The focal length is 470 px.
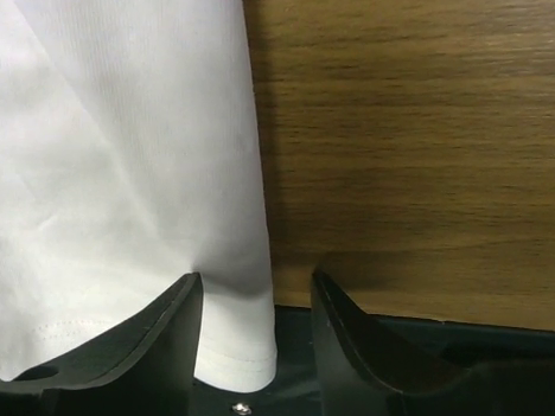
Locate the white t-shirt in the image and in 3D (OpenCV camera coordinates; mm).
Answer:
(82, 138), at (-50, -18, 120)

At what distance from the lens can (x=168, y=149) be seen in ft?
0.369

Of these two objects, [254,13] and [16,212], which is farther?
[16,212]

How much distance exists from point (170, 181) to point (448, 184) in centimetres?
6.9

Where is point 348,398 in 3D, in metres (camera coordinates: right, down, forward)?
(0.012, 0.033, 0.079)

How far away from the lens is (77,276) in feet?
0.526

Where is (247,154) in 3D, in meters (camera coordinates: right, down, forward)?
(-0.007, -0.013, 0.111)

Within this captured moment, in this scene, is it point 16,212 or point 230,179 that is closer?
point 230,179

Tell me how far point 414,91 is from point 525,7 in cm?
2.4

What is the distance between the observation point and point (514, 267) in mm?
128

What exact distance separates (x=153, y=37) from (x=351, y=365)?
0.073 metres

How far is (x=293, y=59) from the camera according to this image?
0.098 m

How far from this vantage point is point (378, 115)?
10.3 centimetres

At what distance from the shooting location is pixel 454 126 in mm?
102

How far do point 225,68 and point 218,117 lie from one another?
12 mm

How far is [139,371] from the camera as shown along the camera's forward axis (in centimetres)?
8.0

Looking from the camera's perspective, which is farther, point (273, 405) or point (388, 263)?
point (273, 405)

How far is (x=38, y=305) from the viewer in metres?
0.168
